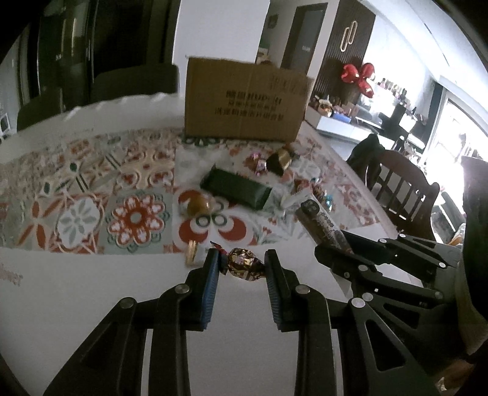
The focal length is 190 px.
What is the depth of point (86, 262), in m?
0.144
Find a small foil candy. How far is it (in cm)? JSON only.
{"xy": [243, 263], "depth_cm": 11.5}
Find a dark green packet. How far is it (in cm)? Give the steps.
Location: (241, 190)
Edge pixels: (205, 176), (266, 200)
Apparent span = sqrt((266 - 205)^2 + (200 - 176)^2) = 66 px
Real span: about 8.7 cm
Depth = focal length * real span / apparent span = 190 * 8.7 / 66 = 25.0 cm
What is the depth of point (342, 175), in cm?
34.7
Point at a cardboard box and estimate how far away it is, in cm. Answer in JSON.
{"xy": [232, 99], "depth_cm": 28.2}
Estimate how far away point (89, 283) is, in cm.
13.1
